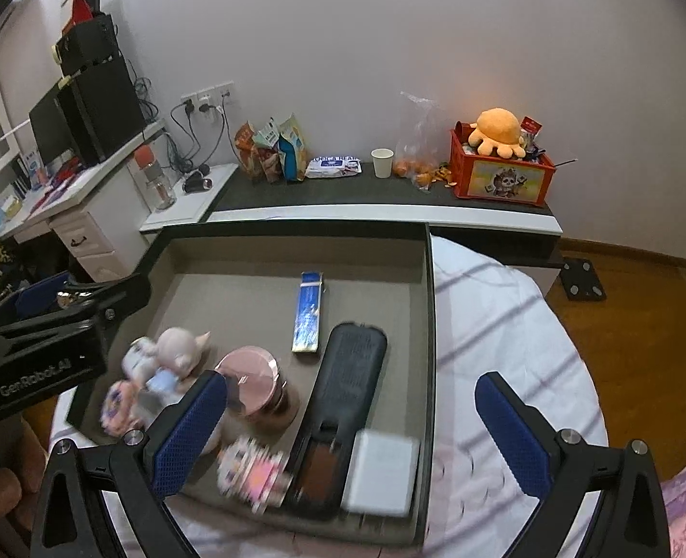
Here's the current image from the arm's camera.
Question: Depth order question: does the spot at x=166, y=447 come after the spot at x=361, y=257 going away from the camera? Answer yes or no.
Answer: no

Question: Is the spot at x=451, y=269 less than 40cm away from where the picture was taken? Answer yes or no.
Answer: yes

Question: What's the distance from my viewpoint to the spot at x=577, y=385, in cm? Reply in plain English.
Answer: As far as I can tell, the spot at x=577, y=385 is 17.0cm from the camera.

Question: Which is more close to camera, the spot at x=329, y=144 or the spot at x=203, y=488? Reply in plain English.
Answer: Looking at the spot at x=329, y=144 and the spot at x=203, y=488, the camera sits closer to the spot at x=203, y=488.

